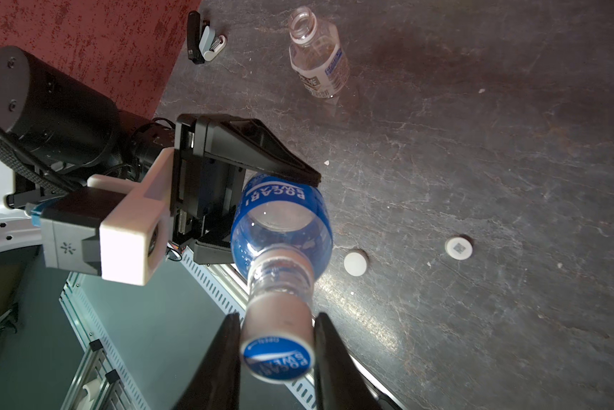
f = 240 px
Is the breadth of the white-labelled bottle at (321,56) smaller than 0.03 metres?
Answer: no
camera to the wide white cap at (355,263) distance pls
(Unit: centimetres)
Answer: roughly 40.0 centimetres
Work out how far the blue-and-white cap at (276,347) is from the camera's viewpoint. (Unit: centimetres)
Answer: roughly 7.9 centimetres
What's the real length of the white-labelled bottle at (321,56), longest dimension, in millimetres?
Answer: roughly 116 millimetres
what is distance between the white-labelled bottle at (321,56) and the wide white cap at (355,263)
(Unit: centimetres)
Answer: roughly 29.6 centimetres
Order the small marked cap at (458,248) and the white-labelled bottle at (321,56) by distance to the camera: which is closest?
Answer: the white-labelled bottle
